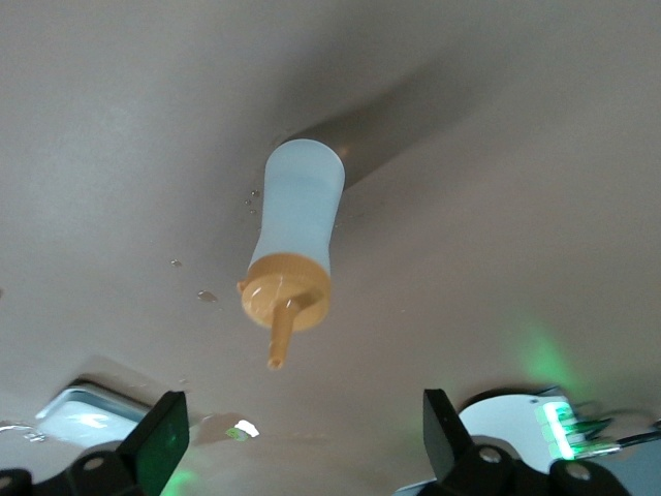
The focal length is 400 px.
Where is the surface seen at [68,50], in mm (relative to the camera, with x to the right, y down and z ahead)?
(-200, -151, 299)

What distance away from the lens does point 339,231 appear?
40.6 cm

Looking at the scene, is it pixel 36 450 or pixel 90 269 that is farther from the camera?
pixel 36 450

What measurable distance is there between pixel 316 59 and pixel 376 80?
0.048 m

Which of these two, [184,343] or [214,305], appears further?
[184,343]

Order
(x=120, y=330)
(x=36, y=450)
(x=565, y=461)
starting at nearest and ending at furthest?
(x=565, y=461) < (x=120, y=330) < (x=36, y=450)

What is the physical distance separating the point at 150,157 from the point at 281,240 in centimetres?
18.2

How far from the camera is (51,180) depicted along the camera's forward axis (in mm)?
375

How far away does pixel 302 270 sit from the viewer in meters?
0.235

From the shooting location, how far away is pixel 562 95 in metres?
0.311

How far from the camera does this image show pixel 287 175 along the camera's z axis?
31.8 cm

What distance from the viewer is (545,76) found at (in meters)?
0.303

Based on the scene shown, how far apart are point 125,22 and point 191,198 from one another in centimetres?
15.2

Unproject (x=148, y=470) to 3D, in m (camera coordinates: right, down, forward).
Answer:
(-0.056, 0.067, 0.120)

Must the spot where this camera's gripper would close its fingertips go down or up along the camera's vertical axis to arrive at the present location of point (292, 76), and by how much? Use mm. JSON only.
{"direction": "up", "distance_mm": 194}

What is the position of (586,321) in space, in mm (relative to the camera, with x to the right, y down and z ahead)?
(310, 88, 485)

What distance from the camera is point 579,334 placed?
19.74 inches

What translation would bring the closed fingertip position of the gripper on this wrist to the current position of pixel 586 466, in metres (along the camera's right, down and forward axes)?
(0.070, -0.009, -0.071)

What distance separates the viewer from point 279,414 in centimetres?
65.9

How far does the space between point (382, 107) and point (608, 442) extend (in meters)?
0.622

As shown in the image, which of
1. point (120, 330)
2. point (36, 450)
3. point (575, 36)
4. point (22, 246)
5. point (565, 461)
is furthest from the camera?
point (36, 450)

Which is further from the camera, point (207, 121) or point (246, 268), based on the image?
point (246, 268)

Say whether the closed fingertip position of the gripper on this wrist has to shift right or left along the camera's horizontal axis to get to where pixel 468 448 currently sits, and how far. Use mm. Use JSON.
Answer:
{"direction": "right", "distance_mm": 48}

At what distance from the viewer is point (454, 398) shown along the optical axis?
1.995 ft

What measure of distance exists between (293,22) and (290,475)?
2.732 ft

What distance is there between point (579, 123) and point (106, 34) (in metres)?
0.375

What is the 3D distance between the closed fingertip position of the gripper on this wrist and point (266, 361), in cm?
41.3
